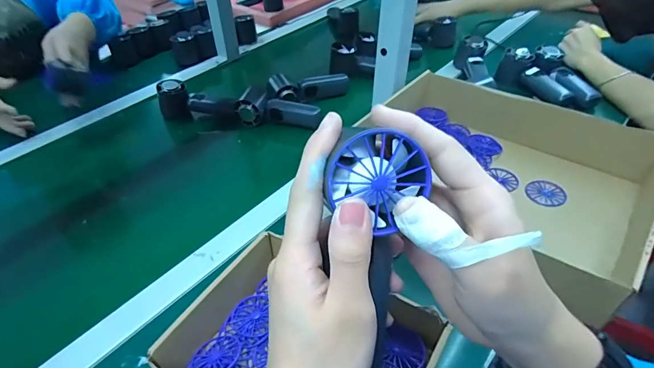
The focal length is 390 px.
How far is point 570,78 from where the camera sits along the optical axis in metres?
0.749

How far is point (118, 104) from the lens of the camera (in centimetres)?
81.0

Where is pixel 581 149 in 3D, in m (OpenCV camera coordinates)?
(0.365, -0.049, 0.585)

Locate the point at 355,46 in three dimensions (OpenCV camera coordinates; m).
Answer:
(0.058, -0.288, 0.844)

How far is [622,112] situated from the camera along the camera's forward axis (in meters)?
0.709

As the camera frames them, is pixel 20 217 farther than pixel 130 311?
Yes

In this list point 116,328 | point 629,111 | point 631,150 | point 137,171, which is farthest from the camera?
point 137,171

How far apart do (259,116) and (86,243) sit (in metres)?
0.674

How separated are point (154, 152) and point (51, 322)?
20.02 inches

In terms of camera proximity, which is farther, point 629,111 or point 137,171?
point 137,171

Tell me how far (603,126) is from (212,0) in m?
0.742

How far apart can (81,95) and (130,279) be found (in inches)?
22.96

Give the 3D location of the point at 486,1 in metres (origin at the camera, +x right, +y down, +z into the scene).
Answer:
(0.358, -0.409, 0.927)

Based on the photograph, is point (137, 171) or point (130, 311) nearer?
point (130, 311)

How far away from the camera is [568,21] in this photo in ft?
3.162

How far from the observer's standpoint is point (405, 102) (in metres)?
0.712

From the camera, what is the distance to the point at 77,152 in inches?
37.99

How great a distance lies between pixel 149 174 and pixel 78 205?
0.196 meters

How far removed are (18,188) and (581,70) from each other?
126.8 cm

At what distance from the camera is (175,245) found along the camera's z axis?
111.6 cm

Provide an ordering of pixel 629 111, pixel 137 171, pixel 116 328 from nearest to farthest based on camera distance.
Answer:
pixel 116 328 → pixel 629 111 → pixel 137 171

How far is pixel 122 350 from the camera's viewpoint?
38.3 cm

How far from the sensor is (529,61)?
76.3 cm
